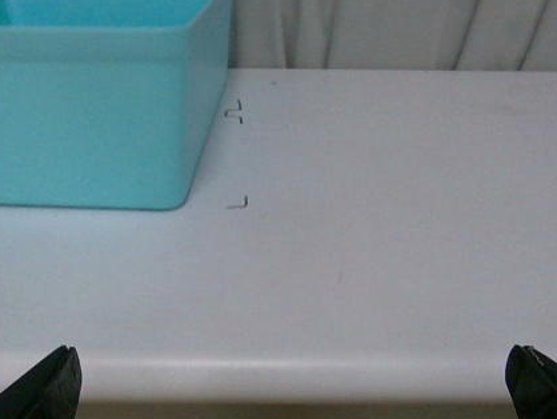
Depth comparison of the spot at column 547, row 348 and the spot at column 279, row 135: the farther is the spot at column 279, row 135.
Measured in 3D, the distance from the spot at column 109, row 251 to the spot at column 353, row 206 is 16.9 centimeters.
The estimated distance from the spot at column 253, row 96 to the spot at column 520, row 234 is 30.3 centimeters.
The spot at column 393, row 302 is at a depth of 28.5 centimeters.
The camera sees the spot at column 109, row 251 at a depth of 30.9 centimeters.
